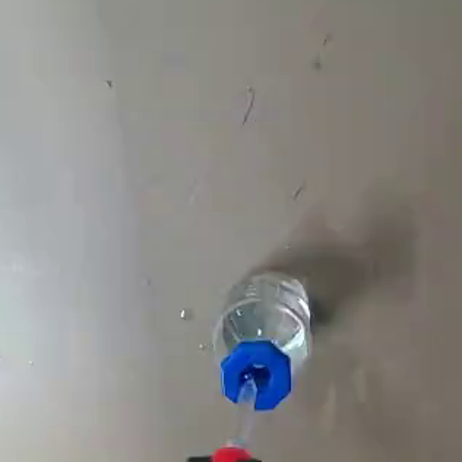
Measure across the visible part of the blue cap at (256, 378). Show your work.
Physical size: about 3.5 cm
Edge pixels: (256, 341), (256, 410)
Apparent size = 410 - 341 = 69 px
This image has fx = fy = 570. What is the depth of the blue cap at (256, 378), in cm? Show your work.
Distance from the camera = focal length * physical size / apparent size = 570 * 3.5 / 69 = 28.9 cm
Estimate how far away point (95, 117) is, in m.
0.348
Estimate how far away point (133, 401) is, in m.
0.406
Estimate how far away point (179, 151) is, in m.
0.351
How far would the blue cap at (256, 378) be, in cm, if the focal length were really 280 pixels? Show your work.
Distance from the camera = focal length * physical size / apparent size = 280 * 3.5 / 69 = 14.2 cm
